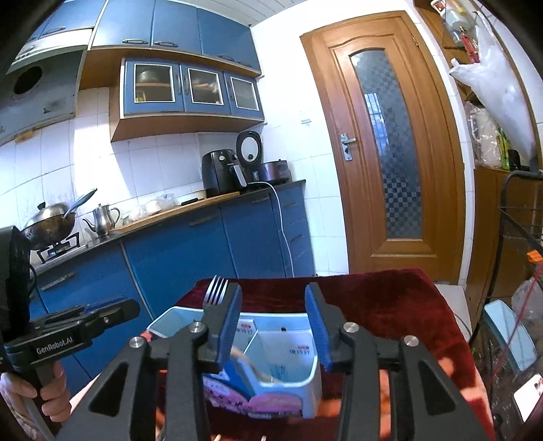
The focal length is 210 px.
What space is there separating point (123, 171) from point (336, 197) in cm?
140.3

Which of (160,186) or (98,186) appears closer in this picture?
(98,186)

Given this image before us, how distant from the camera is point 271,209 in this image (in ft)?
4.031

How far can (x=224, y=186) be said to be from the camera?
3.848 feet

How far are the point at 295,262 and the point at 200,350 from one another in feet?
4.578

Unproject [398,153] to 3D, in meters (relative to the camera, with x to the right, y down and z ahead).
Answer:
(0.771, -0.497, 1.026)

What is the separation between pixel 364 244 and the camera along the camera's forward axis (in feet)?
4.409

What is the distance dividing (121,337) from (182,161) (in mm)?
1141

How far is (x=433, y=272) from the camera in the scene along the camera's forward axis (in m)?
1.081

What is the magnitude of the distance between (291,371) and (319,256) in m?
1.468

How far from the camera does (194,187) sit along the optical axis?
1.362 metres

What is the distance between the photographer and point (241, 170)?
116.9 centimetres

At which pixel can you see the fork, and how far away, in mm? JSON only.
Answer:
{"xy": [214, 292], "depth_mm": 229}

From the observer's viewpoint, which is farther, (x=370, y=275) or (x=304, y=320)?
(x=370, y=275)

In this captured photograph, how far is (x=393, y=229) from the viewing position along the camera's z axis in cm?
120.1

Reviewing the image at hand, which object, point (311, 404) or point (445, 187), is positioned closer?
point (311, 404)

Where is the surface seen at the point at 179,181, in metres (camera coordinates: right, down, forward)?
(-0.624, -0.358, 1.265)

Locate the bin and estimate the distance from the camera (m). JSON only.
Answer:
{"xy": [170, 315], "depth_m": 0.239}

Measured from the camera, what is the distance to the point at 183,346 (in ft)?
0.216
